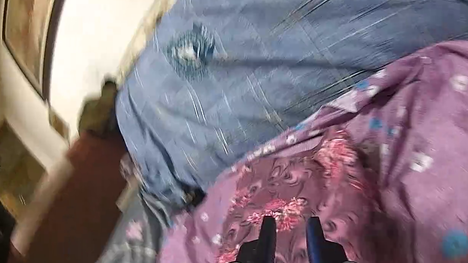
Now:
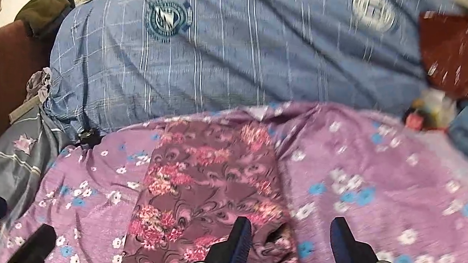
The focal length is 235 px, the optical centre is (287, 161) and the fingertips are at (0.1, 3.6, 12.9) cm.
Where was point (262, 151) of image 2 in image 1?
[343, 182]
